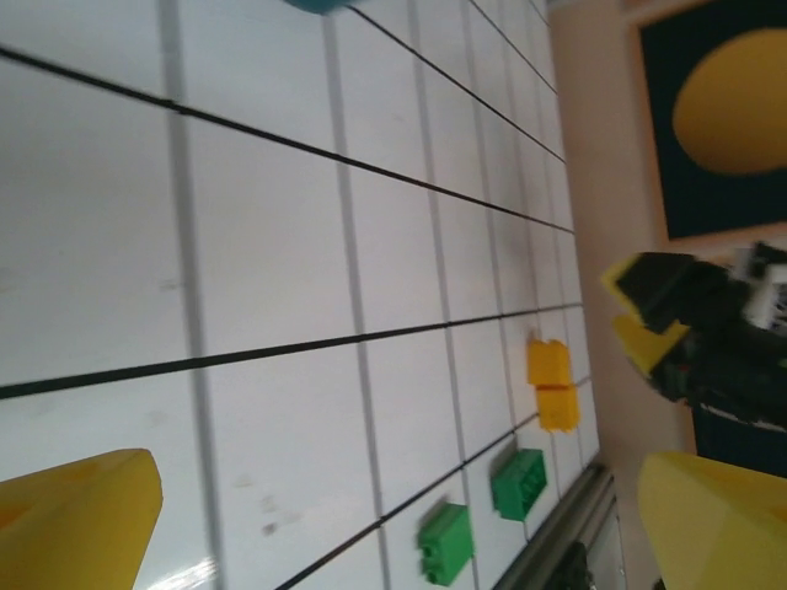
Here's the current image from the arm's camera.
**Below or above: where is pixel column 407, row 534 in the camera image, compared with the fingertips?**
below

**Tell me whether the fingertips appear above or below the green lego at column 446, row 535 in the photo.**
above

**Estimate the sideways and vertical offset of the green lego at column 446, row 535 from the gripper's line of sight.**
1.2 inches right / 7.2 inches down

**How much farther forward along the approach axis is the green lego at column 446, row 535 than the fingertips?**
5.0 inches

